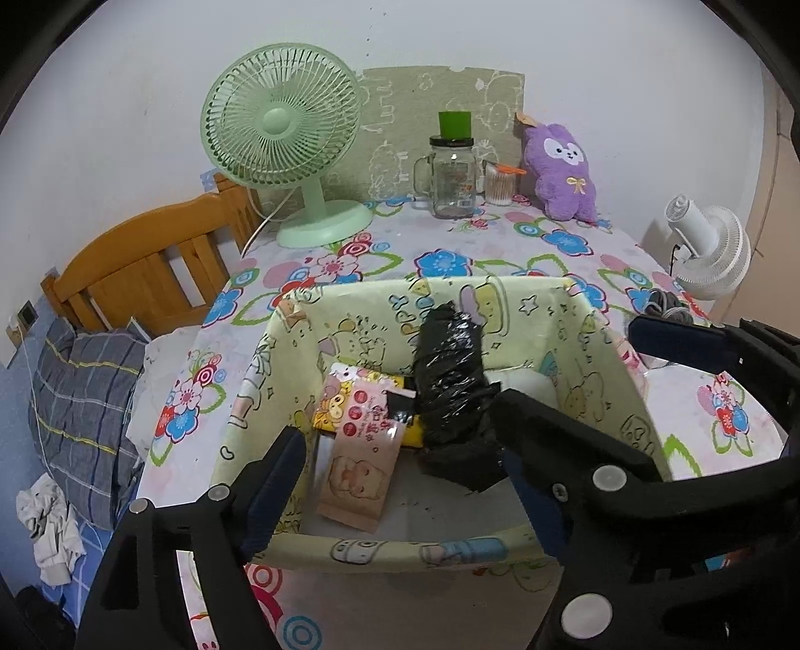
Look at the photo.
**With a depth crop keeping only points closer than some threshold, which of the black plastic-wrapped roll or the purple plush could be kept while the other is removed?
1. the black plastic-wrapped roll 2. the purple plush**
1

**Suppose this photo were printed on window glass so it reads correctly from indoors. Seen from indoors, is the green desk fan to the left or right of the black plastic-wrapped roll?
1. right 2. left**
2

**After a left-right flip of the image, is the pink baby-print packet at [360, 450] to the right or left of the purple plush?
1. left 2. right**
2

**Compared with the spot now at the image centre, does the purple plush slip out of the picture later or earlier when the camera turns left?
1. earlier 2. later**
1

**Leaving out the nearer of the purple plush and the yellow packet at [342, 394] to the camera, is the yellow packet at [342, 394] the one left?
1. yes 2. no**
2

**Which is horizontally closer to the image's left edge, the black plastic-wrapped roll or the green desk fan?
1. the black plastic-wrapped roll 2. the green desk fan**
2

